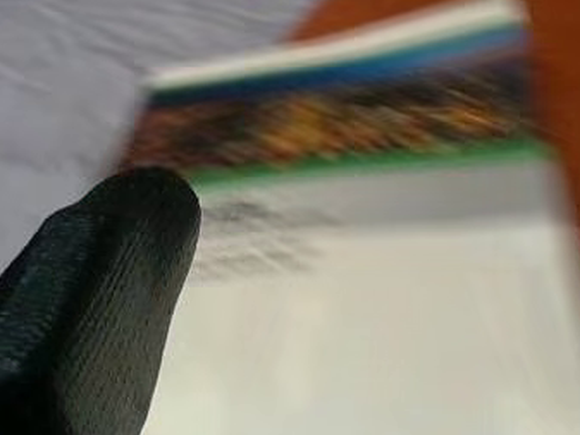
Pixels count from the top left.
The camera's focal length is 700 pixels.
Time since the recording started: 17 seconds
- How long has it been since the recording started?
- It has been 17 seconds since the recording started.
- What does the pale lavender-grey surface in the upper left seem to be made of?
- Fabric
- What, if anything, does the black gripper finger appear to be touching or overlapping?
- A mostly white, flat printed item
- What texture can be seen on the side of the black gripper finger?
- Fine ridges or lines
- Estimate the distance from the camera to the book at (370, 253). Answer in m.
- about 0.253 meters
